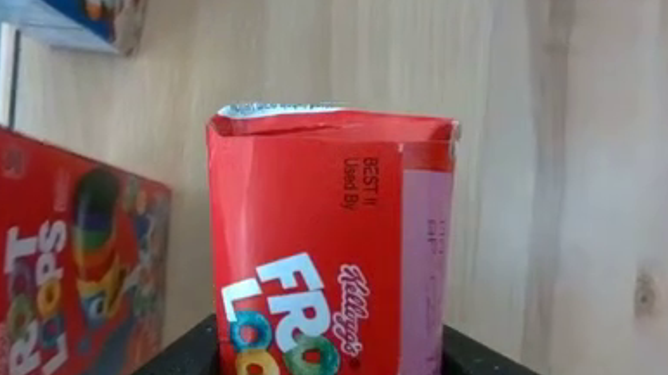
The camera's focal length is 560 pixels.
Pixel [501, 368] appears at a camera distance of 3.2 inches.
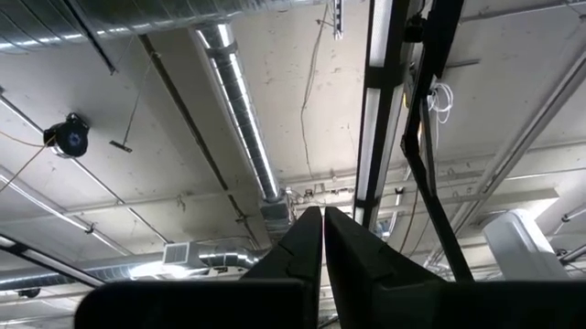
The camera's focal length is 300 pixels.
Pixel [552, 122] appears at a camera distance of 90.5 inches.
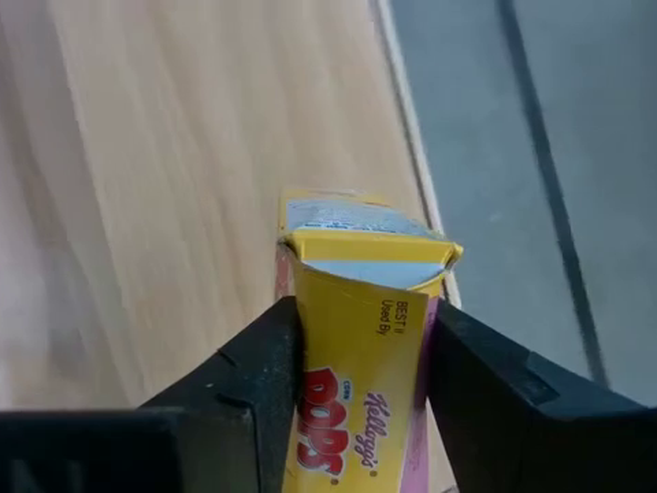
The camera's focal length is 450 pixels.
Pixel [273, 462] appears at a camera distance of 2.9 inches.
